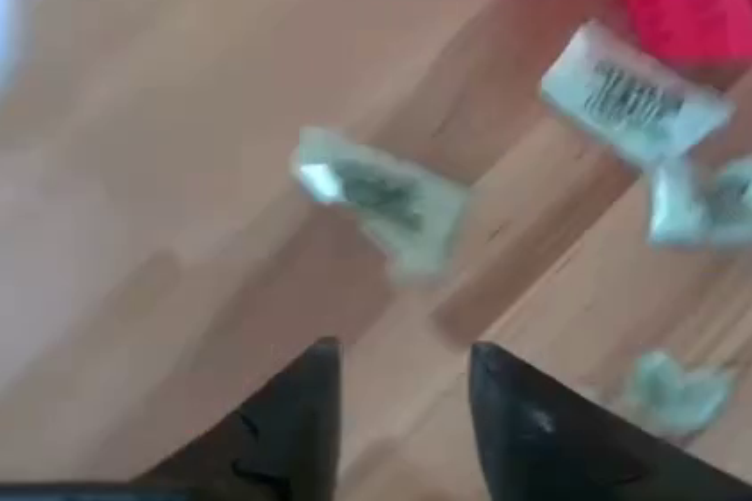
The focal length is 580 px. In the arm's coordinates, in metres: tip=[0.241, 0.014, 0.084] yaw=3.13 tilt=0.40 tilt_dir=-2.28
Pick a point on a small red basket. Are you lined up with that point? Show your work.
Small red basket: at (731, 0)
Where the gripper would land: (322, 315)
Offset right in the image ≈ 0.109 m
Offset up in the image ≈ 0.093 m
Image right, in the arm's axes = (cos(yaw), sin(yaw)) = (cos(3.13), sin(3.13)) = (-1.000, 0.012)
Image up, in the arm's axes = (-sin(yaw), cos(yaw)) = (-0.012, -1.000)
Move = offset right · image right + offset up · image up = 0.109 · (-1.000, 0.012) + 0.093 · (-0.012, -1.000) = (-0.110, -0.092) m
New position = tip + move = (0.241, 0.014) + (-0.110, -0.092) = (0.131, -0.078) m
Length of the move = √((-0.110)² + (-0.092)²) = 0.143 m
Lined up (within 0.02 m)? 0.143 ≥ 0.02, so no
